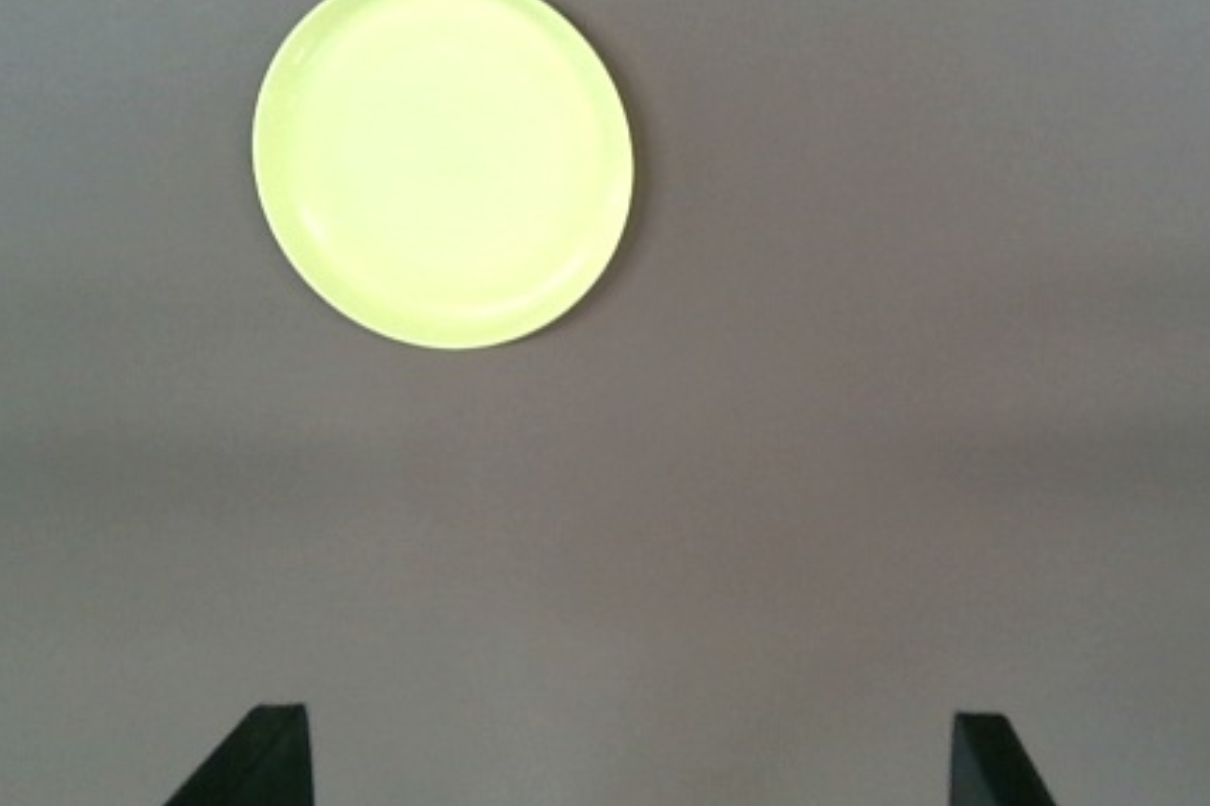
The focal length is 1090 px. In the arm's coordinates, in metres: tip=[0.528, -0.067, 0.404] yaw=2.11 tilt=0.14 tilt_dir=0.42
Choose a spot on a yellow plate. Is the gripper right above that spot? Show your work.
Yellow plate: at (442, 144)
Spot straight below the gripper: (697, 260)
Gap right in the picture: about -0.127 m
Gap up in the picture: about 0.061 m
Picture right, in the arm's axes = (cos(yaw), sin(yaw)) = (cos(2.11), sin(2.11)) = (-0.513, 0.858)
Picture up, in the arm's axes = (-sin(yaw), cos(yaw)) = (-0.858, -0.513)
Move = gap right * picture right + gap up * picture up = -0.127 * (-0.513, 0.858) + 0.061 * (-0.858, -0.513) = (0.013, -0.140) m
Goal = tip + move = (0.528, -0.067) + (0.013, -0.140) = (0.541, -0.207) m
Distance to move = sqrt(0.013^2 + (-0.140)^2) = 0.141 m
Lined up (within 0.02 m)? 0.141 >= 0.02, so no
